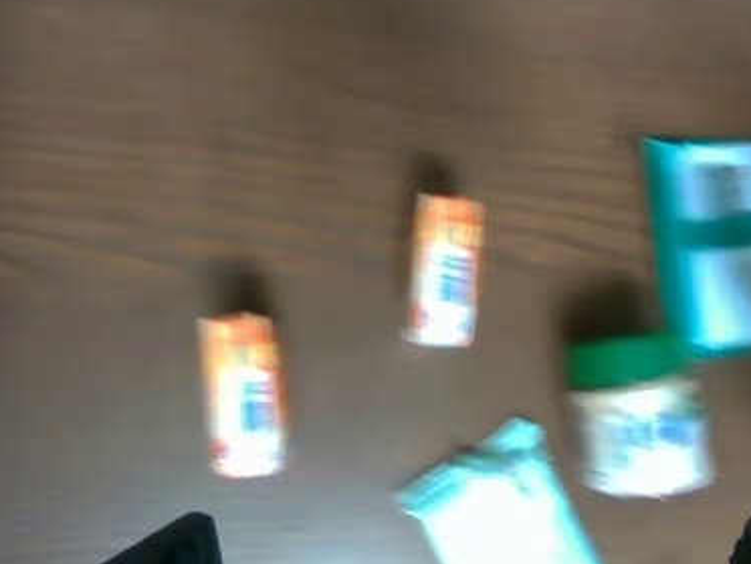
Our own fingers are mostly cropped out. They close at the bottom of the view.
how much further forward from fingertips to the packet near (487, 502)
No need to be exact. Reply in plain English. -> Roughly 0.21m ahead of the tips.
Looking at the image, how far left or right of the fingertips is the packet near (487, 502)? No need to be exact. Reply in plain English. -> Roughly 0.01m right.
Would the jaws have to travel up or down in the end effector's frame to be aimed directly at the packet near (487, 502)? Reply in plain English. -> Move down.
